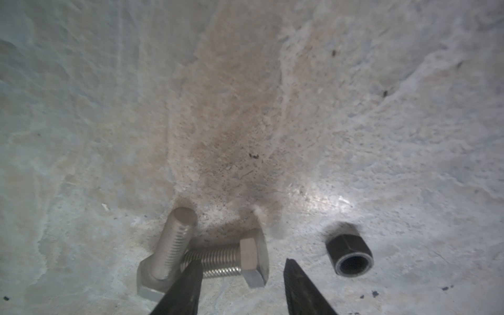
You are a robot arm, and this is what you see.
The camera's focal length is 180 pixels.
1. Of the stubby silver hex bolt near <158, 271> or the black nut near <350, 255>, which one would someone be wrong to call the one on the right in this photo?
the stubby silver hex bolt
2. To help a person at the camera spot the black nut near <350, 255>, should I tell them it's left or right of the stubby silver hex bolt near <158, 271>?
right
